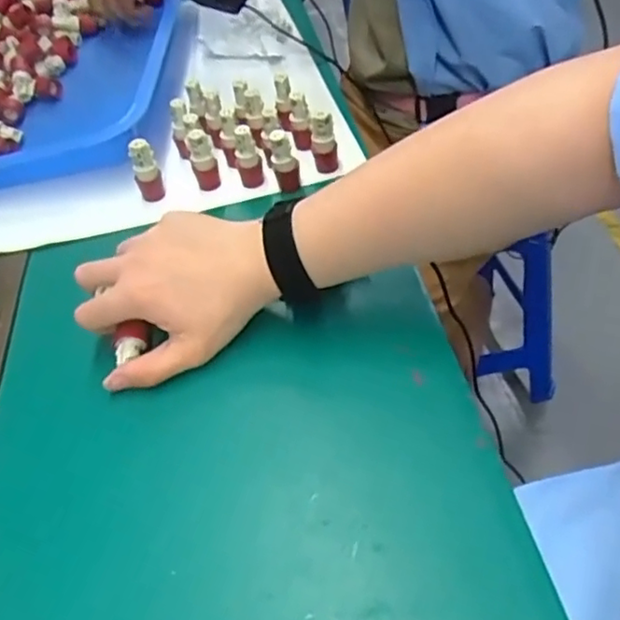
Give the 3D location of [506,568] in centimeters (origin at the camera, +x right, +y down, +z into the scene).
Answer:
(9.8, 12.9, 31.5)

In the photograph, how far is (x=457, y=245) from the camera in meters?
0.38

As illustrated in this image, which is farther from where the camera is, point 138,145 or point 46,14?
point 46,14

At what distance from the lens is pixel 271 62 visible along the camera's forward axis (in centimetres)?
72.1

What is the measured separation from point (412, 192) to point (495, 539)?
193 millimetres

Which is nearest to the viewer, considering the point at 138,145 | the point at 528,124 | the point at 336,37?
the point at 528,124

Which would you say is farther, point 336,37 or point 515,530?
point 336,37

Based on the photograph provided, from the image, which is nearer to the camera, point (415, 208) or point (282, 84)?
point (415, 208)

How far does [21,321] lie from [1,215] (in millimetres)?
165

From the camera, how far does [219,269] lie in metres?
0.40

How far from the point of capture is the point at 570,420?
1.17 metres

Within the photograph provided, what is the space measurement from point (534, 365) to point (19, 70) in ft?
3.07

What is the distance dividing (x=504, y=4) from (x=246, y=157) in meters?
0.39

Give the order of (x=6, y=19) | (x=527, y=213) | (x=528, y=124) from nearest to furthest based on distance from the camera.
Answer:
(x=528, y=124) → (x=527, y=213) → (x=6, y=19)

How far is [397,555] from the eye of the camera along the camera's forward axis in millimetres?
326

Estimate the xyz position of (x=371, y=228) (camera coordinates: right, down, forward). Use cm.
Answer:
(3.7, -4.9, 38.2)

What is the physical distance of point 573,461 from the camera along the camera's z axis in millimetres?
1173

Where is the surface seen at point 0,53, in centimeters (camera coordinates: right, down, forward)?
(-34.5, -28.6, 70.7)

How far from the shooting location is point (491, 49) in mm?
748

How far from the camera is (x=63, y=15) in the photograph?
791 mm

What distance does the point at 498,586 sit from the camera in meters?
0.31

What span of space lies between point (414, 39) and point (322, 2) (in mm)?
238

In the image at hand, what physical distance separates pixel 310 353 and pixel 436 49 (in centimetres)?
49.9
